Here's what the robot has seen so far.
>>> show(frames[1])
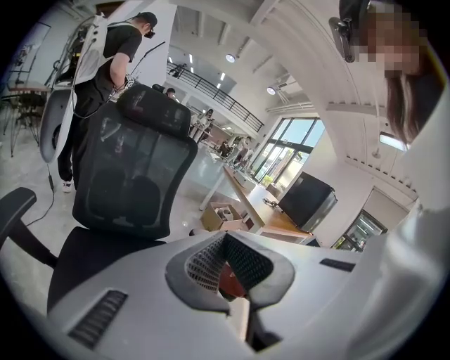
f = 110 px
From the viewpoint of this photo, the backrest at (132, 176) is 0.38 metres away.
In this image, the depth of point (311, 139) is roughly 3.86 metres.
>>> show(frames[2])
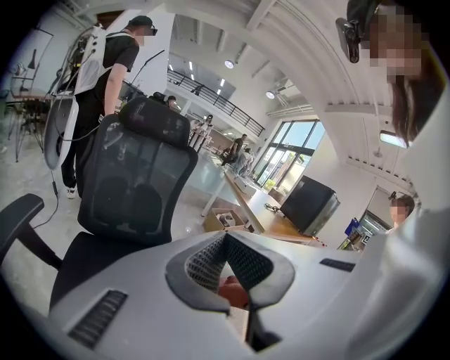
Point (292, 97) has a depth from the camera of 4.42 metres.
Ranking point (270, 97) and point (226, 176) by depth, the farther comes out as point (270, 97).
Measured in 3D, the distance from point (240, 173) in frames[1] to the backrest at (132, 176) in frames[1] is 0.95 metres.
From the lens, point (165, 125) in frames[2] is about 0.45 metres away.
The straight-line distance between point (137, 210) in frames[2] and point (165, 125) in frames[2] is 0.43 metres.
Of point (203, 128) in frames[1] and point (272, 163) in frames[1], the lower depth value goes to point (203, 128) in frames[1].
